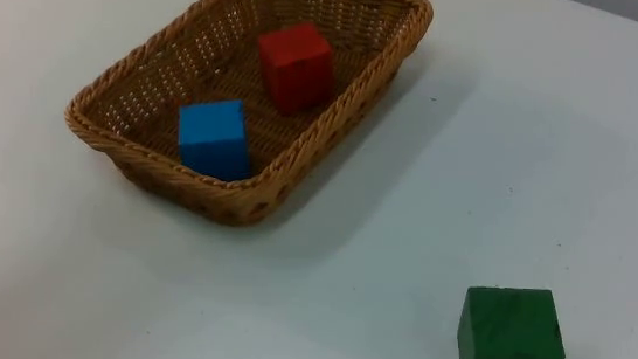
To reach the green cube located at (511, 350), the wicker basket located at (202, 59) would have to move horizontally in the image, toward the right.
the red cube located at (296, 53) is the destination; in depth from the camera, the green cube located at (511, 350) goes farther
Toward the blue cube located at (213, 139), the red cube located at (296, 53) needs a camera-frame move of 2in to the left, 3in down and 3in back.
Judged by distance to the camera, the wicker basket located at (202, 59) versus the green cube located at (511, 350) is farther.
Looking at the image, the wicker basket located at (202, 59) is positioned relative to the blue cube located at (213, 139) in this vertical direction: up.
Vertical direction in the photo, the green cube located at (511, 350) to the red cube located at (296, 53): up.
